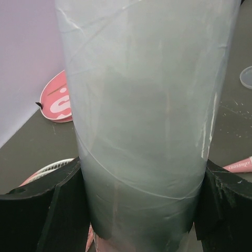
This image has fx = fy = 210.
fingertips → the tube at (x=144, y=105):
9 centimeters
